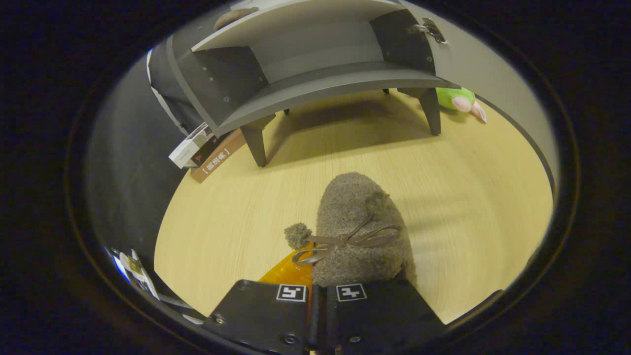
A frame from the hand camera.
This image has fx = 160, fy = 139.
What's the as-the-crow-flies distance from point (431, 114) to point (187, 160) (centimetres)? roughly 54.9 cm
Which of point (215, 92) or point (419, 287) is the shorter distance from the camera? point (419, 287)
In the actual world, point (215, 92) is how far from point (240, 124) (centimetres)? roughly 9.8 cm
What's the camera depth reading for point (431, 114) (centimetres)? roughly 20.4 cm
How far does the camera sit from point (414, 249) (centimetres)? roughly 12.9 cm
Tell me which of point (187, 160) and point (240, 124) sits nearer to the lens. point (240, 124)
